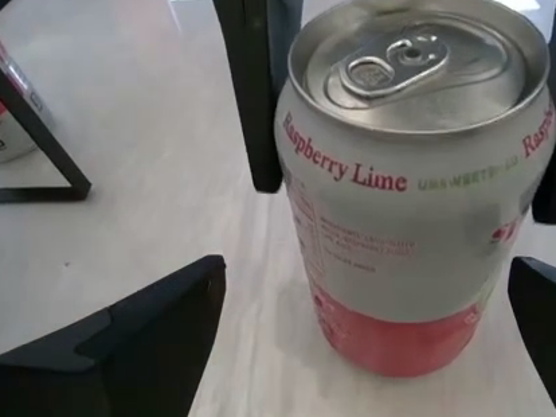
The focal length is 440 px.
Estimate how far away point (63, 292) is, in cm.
21.1
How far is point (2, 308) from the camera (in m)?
0.21
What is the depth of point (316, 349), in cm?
18.2
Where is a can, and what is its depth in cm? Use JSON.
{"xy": [414, 129], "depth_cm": 9.0}
